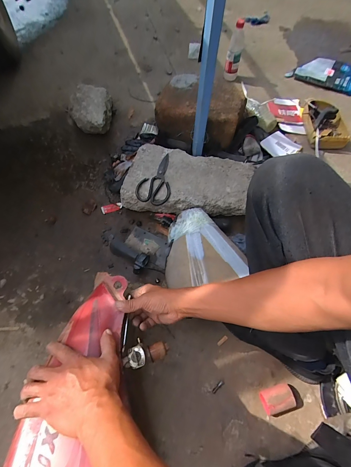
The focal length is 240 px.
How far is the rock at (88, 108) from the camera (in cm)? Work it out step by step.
Endpoints: (90, 84), (90, 134)
Physical size ≈ 19.3 cm
Apparent size = 134 − 84 = 50 px
Distance from the camera = focal length × physical size / apparent size = 240 × 19.3 / 50 = 92.6 cm
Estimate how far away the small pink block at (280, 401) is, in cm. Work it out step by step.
Endpoints: (262, 406), (293, 394)
Physical size ≈ 7.8 cm
Apparent size = √((293 − 262)² + (406 − 394)²) = 33 px
Distance from the camera = focal length × physical size / apparent size = 240 × 7.8 / 33 = 56.7 cm
